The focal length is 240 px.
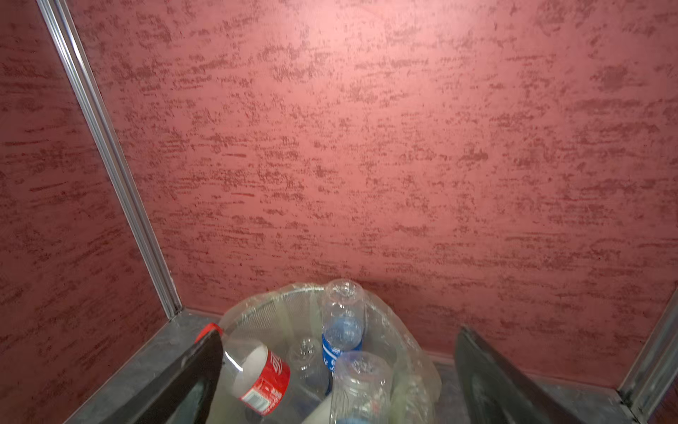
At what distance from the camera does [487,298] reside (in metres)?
0.503

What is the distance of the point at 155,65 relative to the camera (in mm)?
501

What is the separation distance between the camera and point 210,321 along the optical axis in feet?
2.377

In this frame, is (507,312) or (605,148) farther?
(507,312)

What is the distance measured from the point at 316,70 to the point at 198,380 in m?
0.437

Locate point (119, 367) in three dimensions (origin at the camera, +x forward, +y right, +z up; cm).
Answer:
(66.1, -59.8, -42.0)

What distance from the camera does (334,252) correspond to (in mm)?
556

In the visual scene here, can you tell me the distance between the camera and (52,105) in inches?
20.27

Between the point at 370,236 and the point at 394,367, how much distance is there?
245 millimetres

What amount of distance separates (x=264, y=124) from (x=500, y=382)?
498 millimetres

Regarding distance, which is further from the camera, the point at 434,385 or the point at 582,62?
the point at 582,62

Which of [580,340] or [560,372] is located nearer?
[580,340]

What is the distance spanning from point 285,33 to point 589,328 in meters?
0.784

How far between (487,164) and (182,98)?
0.618 m

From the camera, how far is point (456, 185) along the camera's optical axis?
432 millimetres

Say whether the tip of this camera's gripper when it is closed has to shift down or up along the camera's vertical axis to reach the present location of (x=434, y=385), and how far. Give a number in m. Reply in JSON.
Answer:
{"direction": "down", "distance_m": 0.142}

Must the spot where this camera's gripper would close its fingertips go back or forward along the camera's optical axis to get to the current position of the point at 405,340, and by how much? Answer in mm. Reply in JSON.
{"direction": "forward", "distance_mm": 211}

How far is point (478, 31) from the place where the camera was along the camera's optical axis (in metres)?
0.345

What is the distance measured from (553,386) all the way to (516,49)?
2.064ft

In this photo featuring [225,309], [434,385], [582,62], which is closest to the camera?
[434,385]

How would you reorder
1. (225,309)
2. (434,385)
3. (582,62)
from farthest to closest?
(225,309) → (582,62) → (434,385)

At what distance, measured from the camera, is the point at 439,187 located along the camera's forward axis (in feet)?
1.445

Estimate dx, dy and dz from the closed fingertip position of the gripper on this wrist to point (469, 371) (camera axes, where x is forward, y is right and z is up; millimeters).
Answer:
(-10, 49, -4)

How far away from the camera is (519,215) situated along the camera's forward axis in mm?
427

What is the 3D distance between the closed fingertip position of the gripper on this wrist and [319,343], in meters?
0.367

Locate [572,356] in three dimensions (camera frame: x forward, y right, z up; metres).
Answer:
(0.506, 0.507, -0.300)

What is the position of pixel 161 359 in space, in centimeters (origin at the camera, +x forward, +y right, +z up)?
(62.6, -45.8, -37.8)
